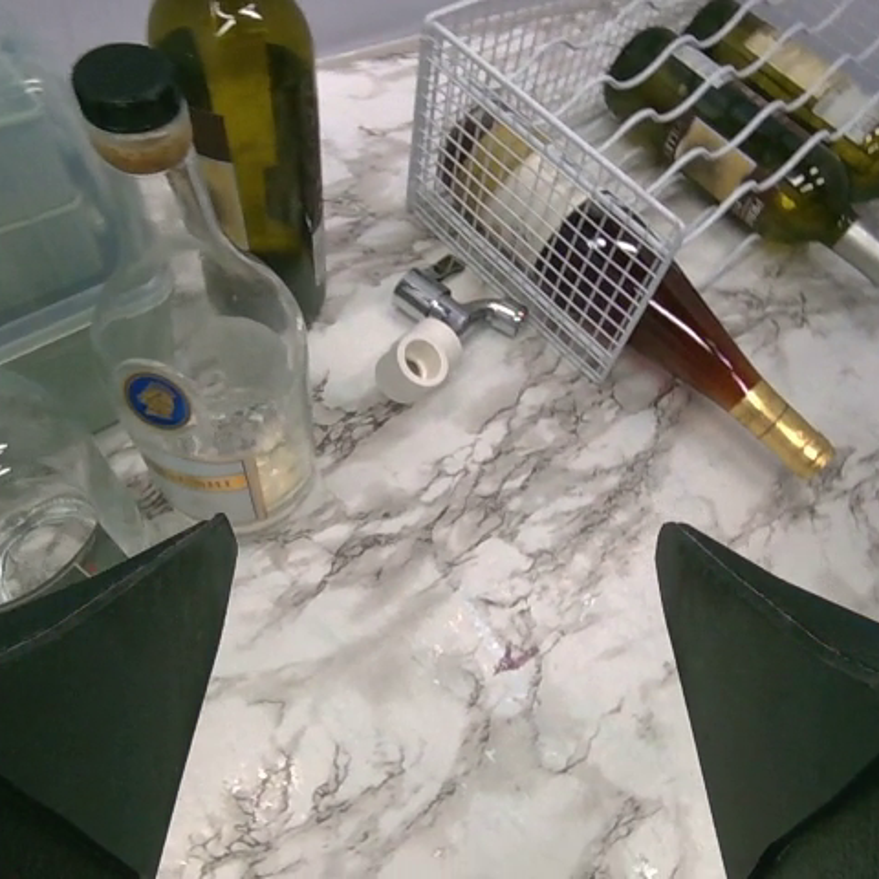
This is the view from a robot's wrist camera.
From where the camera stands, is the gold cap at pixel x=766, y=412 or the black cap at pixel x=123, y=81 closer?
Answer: The black cap
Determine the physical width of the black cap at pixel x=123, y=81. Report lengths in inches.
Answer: Roughly 1.1 inches
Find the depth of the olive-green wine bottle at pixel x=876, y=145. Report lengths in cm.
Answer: Roughly 55.8 centimeters
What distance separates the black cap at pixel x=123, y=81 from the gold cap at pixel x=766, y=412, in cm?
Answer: Roughly 37.8 centimeters
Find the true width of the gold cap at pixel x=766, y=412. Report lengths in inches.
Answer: Roughly 1.0 inches
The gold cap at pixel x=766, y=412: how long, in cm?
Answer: Roughly 6.3 centimeters
